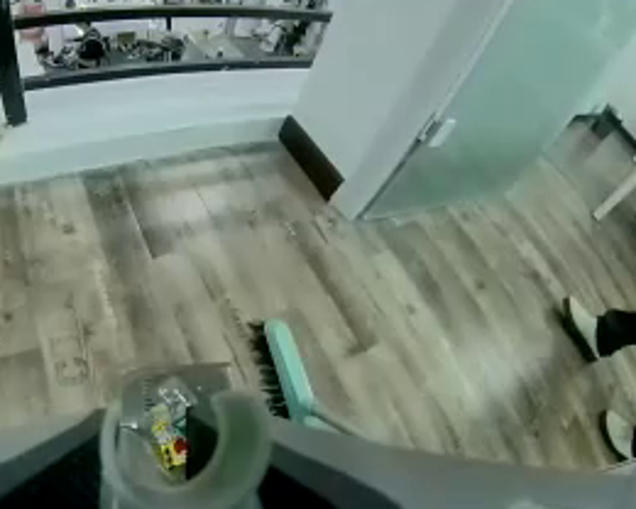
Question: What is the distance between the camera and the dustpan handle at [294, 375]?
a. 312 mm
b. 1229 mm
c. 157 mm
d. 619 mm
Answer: d

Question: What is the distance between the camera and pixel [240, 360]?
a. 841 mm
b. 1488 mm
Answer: a

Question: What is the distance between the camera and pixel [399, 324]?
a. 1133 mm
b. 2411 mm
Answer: a

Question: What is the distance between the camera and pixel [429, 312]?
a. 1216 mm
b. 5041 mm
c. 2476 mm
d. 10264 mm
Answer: a

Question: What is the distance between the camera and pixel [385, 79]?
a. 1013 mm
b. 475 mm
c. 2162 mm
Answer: a

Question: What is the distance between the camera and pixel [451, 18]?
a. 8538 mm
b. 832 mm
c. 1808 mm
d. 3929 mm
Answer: b

